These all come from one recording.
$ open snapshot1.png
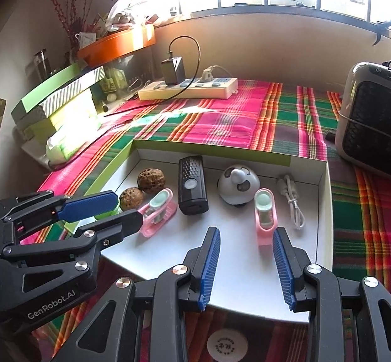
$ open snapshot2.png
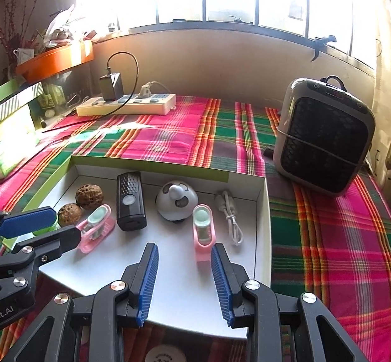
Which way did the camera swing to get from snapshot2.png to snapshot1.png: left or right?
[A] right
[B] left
[B]
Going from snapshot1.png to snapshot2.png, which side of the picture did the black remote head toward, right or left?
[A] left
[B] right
[A]
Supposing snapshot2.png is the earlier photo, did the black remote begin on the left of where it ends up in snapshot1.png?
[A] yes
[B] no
[A]
